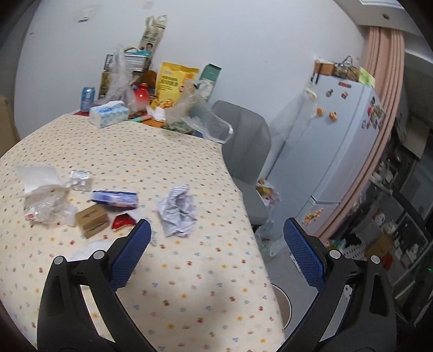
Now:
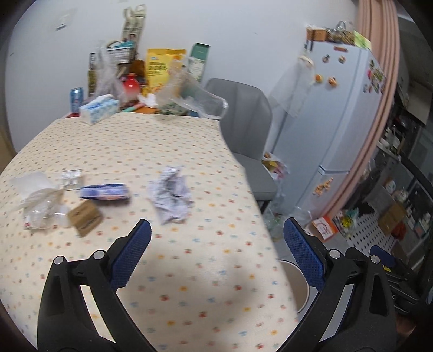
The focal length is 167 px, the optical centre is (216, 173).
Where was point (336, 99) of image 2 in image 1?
[334, 133]
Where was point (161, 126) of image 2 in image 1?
[168, 141]
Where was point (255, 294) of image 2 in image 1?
[247, 305]
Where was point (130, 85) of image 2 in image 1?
[141, 95]
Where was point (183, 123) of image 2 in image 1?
[188, 142]
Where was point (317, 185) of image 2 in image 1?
[307, 214]
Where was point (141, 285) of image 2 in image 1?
[144, 290]
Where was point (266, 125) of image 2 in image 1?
[264, 152]
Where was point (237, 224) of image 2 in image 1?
[234, 244]
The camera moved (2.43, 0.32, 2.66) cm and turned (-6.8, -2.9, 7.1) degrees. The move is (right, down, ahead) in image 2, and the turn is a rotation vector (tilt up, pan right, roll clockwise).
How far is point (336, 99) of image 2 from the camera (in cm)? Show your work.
Same point in image 1: (334, 133)
Lens distortion: too large to triangulate
Estimated depth ≈ 74.0 cm
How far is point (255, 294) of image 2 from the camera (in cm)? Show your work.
Same point in image 1: (247, 305)
Lens distortion: too large to triangulate
Estimated depth ≈ 16.4 cm
